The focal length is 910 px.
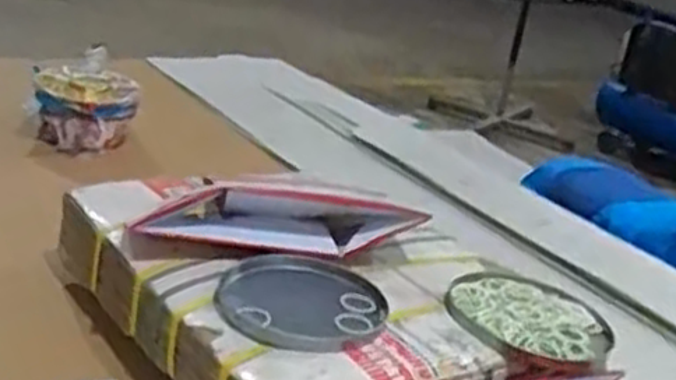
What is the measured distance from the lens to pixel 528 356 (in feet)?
3.07

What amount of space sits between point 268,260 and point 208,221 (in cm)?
10.4

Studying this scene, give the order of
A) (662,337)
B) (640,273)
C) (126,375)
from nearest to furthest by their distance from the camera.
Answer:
(126,375), (662,337), (640,273)

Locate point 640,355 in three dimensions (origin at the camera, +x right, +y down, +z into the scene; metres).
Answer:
(0.371, 0.203, 1.184)

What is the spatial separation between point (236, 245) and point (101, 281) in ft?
0.61

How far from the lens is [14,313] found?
1036mm

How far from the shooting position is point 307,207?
3.514ft

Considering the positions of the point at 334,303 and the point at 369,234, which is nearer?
the point at 334,303

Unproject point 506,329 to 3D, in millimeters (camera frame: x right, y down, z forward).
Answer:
(168, 140, 951)

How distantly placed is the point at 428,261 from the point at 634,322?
0.34 metres

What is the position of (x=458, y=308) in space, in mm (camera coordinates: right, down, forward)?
(125, 123, 977)

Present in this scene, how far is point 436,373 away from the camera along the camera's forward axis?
2.868 ft

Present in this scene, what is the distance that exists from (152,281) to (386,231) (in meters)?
0.27

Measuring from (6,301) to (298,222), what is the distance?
356 millimetres

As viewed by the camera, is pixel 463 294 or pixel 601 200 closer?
pixel 463 294

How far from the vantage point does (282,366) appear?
82.4 cm

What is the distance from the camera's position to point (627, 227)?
7.487ft

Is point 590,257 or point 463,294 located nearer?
point 463,294

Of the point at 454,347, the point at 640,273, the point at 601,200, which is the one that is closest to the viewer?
the point at 454,347

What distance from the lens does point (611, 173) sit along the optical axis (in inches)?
95.37

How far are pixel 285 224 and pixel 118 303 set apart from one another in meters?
0.22

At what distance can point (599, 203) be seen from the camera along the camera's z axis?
7.798 feet

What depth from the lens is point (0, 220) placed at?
1704 mm
